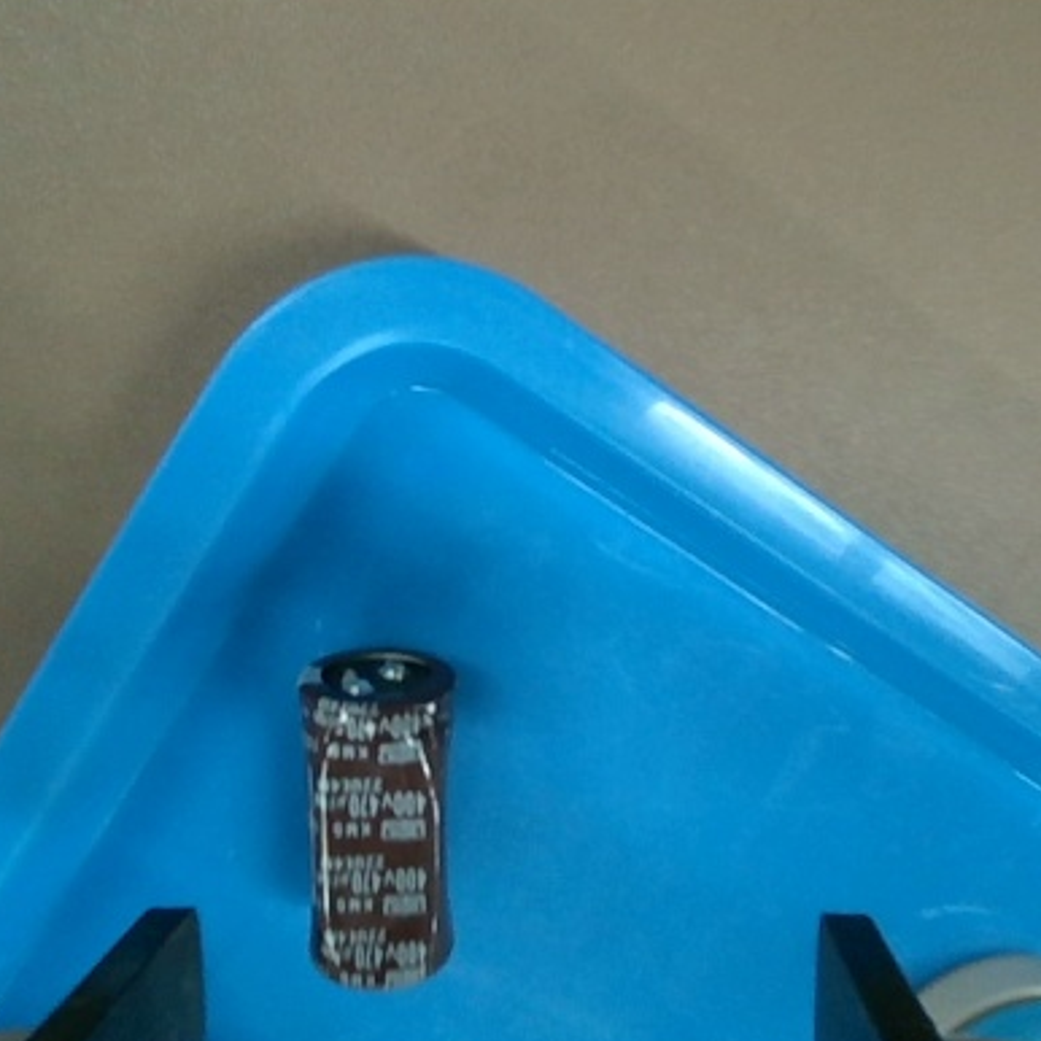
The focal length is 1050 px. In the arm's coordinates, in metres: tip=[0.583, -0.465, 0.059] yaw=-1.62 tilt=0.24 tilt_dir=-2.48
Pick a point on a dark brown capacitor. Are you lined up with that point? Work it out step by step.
Dark brown capacitor: pixel (376, 821)
Going straight down, the gripper lands at: (478, 786)
Gap right in the image ≈ -0.020 m
Gap up in the image ≈ 0.008 m (measured parallel to the ground, though from here the point appears below the landing spot)
Image right, in the arm's axes = (cos(yaw), sin(yaw)) = (cos(-1.62), sin(-1.62)) = (-0.049, -0.999)
Image up, in the arm's axes = (-sin(yaw), cos(yaw)) = (0.999, -0.049)
Move = gap right × image right + gap up × image up = -0.020 × (-0.049, -0.999) + 0.008 × (0.999, -0.049) = (0.009, 0.020) m
Target = tip + move = (0.583, -0.465) + (0.009, 0.020) = (0.592, -0.445) m
Length of the move = √(0.009² + 0.020²) = 0.022 m
Lined up (within 0.02 m)? 0.022 ≥ 0.02, so no
